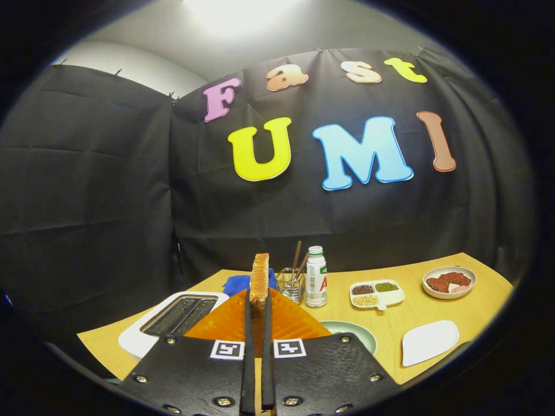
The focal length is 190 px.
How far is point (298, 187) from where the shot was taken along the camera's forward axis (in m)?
0.749

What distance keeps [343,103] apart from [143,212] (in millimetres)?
1141

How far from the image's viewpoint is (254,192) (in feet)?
2.685

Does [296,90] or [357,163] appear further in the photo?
[296,90]

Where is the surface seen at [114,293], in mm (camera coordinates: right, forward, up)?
(-762, 550, -465)

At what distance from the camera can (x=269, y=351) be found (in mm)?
60

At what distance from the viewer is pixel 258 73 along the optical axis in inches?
31.90

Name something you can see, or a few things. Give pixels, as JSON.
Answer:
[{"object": "toasted bread slice", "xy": [259, 278]}]

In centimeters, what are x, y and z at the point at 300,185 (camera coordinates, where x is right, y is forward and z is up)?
(9.4, 74.4, 10.4)

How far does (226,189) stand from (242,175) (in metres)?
0.114

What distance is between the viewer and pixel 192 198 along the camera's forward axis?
94.1 cm

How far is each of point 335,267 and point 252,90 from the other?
1.062 m

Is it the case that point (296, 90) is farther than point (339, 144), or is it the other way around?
point (296, 90)

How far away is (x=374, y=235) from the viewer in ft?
2.103

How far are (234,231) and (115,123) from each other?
94.7 centimetres

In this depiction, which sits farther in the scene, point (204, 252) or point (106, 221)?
point (204, 252)

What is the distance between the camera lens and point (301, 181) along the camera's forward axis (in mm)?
743

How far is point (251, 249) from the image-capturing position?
2.704 feet
